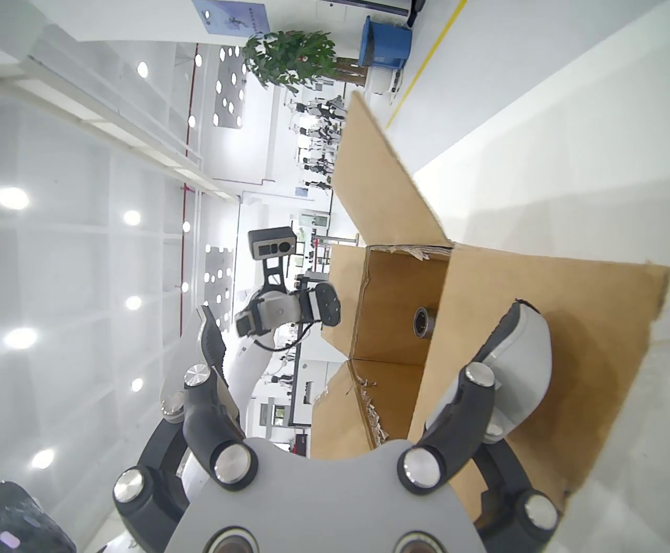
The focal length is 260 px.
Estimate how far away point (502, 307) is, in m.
0.157
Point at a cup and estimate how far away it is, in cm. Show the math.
Position in the image: (422, 321)
Edge pixels: (421, 337), (426, 307)
Span in the image = √((426 - 421)² + (337 - 307)²) = 30 px
True span ≈ 4.7 cm
Depth = focal length · true span / span in the image = 260 · 4.7 / 30 = 40.7 cm
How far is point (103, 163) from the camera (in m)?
3.525
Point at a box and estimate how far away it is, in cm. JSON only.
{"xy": [549, 294], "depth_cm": 13.5}
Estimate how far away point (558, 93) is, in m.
0.262
